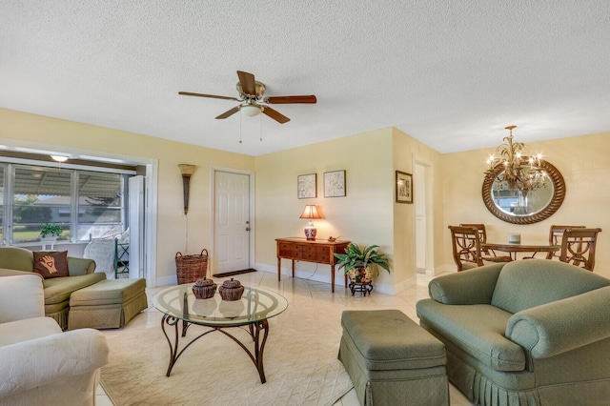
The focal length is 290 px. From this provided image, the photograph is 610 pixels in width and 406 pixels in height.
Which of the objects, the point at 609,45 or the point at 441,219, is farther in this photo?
the point at 441,219

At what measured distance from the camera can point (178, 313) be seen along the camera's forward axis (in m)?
2.06

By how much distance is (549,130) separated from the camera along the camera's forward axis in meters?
4.16

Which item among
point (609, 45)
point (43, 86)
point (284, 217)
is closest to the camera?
point (609, 45)

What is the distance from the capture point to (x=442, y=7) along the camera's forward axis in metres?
1.75

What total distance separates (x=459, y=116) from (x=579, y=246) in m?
2.07

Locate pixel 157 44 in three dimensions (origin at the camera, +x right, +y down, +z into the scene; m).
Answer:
(-1.07, -1.15, 2.11)

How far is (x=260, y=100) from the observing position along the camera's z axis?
2.79 metres

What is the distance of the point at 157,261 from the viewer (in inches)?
178

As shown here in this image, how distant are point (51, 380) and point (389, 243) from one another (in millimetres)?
3680

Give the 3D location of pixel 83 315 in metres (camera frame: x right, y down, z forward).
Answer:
(-2.13, 1.09, 2.80)

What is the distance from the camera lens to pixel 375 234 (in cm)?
425

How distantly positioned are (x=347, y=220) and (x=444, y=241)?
93.9 inches

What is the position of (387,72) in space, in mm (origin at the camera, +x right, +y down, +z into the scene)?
(715, -1128, 2529)

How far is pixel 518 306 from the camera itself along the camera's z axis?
2.06 metres

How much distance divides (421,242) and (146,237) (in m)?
4.82

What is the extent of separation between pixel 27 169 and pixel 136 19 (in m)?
5.17

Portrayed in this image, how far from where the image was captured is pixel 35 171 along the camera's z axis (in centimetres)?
532

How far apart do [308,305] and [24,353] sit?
2.86 meters

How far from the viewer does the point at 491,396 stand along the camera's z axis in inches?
61.7

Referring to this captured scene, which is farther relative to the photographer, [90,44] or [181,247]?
[181,247]

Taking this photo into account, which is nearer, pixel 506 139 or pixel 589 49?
pixel 589 49

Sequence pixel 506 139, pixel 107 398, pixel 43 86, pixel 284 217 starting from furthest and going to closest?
pixel 284 217, pixel 506 139, pixel 43 86, pixel 107 398
